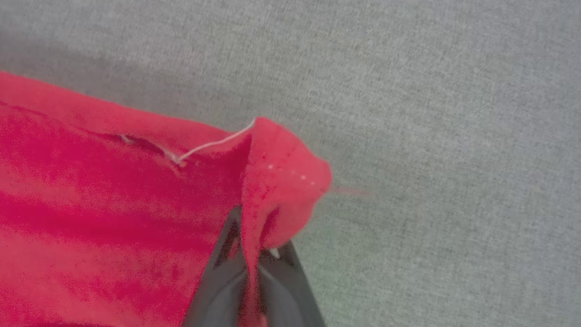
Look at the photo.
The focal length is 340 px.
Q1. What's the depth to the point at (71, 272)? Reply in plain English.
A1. The camera is separated from the point at (71, 272) by 0.126 m.

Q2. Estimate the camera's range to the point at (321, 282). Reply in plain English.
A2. The camera sees the point at (321, 282) at a depth of 0.156 m.

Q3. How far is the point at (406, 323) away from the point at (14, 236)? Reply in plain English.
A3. The actual distance between the point at (406, 323) and the point at (14, 236) is close to 0.172 m.

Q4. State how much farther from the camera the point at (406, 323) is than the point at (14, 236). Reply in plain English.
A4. Taking the point at (14, 236) as the reference, the point at (406, 323) is farther away by 0.042 m.

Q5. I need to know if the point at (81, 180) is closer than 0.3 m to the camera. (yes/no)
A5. Yes

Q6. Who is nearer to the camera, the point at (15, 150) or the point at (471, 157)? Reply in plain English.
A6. Between the point at (15, 150) and the point at (471, 157), the lens is nearest to the point at (15, 150).

